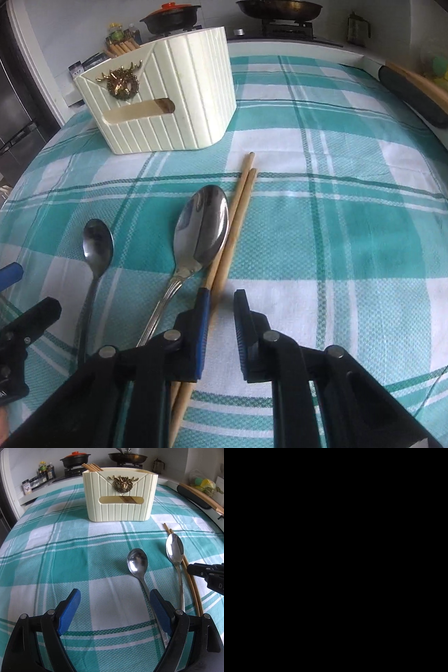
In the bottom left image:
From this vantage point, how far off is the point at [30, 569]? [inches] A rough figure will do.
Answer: 7 in
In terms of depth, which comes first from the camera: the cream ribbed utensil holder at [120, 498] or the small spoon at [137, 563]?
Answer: the small spoon
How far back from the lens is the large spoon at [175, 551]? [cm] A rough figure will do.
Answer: 18 cm
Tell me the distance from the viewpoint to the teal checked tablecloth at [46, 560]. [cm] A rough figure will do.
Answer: 18 cm
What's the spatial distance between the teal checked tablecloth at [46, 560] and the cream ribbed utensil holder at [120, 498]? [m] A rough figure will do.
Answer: 0.20 m
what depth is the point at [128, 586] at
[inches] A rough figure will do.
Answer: 6 in
